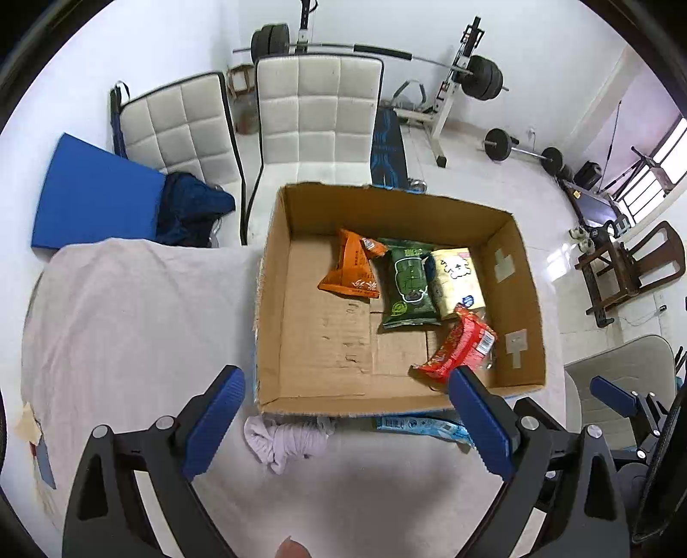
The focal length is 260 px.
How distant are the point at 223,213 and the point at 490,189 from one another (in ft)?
5.515

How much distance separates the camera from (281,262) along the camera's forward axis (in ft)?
1.058

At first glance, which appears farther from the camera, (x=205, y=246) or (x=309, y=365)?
(x=205, y=246)

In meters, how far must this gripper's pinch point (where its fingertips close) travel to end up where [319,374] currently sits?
0.200

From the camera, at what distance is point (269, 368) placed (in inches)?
10.25

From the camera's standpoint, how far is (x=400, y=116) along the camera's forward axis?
1.609 meters

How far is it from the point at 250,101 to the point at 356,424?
1858 mm

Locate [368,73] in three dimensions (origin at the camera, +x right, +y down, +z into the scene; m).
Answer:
(0.068, -0.648, 0.580)

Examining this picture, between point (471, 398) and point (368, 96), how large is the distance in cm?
85.7

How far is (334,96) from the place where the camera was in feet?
2.137

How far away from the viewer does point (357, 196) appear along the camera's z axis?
1.012 ft

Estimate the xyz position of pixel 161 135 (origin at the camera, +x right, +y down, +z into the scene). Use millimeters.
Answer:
(-576, -489, 564)

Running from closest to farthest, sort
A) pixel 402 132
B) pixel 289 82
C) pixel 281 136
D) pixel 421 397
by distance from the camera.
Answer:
pixel 421 397 < pixel 289 82 < pixel 281 136 < pixel 402 132

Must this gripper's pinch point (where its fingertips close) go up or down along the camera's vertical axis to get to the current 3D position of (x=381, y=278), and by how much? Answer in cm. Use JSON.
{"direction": "up", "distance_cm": 5.3}

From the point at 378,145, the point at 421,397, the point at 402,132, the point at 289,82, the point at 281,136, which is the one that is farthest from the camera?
the point at 402,132

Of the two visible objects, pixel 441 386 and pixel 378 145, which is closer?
pixel 441 386

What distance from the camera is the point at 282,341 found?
12.85 inches

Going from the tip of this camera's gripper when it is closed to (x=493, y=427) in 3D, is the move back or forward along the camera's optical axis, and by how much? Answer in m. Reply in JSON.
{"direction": "back", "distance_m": 0.064}

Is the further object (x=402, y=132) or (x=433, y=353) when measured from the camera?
(x=402, y=132)

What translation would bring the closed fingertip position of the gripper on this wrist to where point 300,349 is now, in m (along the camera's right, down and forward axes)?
(-0.057, 0.038, 0.195)

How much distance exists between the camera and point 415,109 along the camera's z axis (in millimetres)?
1588

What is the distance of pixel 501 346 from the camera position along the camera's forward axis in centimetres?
33.5

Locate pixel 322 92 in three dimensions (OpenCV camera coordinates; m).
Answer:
(-0.072, -0.610, 0.638)

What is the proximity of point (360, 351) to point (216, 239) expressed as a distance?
0.602 m

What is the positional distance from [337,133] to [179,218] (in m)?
0.576

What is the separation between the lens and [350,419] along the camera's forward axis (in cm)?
30.4

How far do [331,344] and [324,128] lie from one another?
2.430 ft
